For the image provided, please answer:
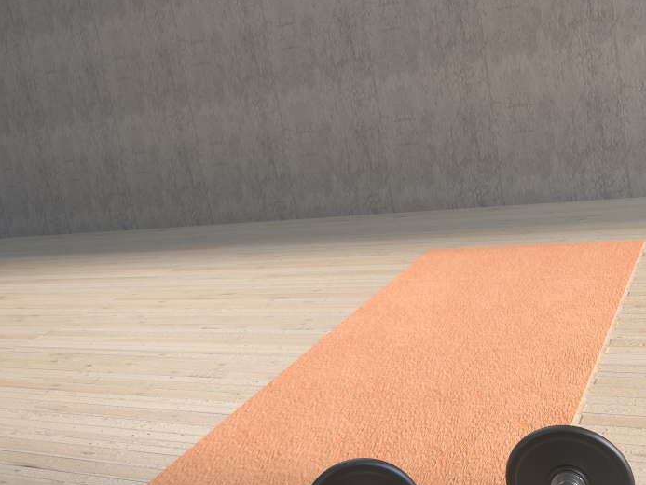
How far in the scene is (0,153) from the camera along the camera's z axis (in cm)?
477

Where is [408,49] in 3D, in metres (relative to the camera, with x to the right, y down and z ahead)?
(0.37, -0.82, 3.54)

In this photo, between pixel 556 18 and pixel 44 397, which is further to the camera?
pixel 556 18

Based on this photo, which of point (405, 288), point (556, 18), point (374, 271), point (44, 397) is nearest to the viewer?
point (44, 397)

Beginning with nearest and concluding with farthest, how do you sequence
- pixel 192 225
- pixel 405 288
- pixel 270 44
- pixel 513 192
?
pixel 405 288 → pixel 513 192 → pixel 270 44 → pixel 192 225

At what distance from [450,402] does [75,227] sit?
11.1ft

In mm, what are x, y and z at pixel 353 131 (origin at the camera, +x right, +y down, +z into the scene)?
(139, -502, 3751)

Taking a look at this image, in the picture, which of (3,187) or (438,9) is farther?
(3,187)

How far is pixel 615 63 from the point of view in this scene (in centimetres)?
320

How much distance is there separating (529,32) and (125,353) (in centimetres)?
203

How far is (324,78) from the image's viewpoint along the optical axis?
147 inches

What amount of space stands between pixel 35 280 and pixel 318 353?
1.92 meters

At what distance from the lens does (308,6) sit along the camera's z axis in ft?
12.1

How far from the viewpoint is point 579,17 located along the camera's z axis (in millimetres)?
3215

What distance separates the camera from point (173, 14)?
400cm

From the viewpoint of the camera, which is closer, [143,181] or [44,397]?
[44,397]

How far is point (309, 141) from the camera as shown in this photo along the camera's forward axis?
152 inches

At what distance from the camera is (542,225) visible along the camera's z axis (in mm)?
3100

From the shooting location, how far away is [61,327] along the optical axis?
2.76m

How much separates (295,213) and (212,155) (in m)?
0.53

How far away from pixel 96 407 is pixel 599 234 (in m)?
1.76

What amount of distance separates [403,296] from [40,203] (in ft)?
9.67

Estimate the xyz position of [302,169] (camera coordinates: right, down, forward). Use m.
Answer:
(-0.10, -0.35, 3.92)
